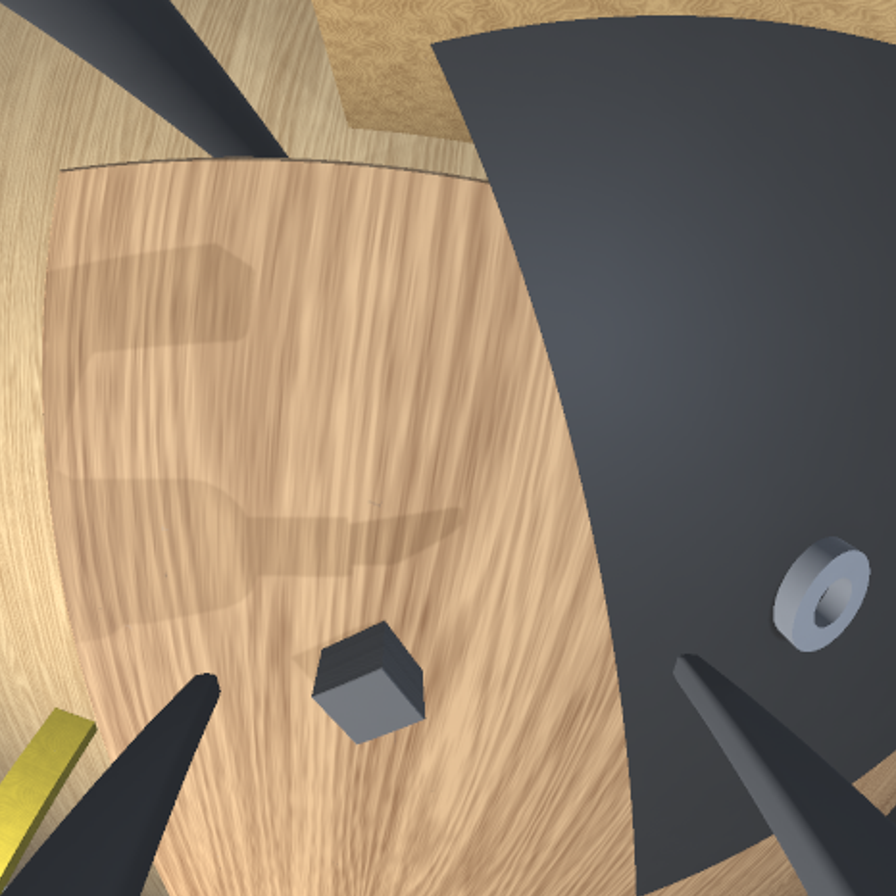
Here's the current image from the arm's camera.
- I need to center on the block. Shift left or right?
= left
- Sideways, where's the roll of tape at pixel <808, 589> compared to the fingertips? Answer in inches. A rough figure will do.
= 8 right
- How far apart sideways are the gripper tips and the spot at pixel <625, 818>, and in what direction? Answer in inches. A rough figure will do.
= 6 right
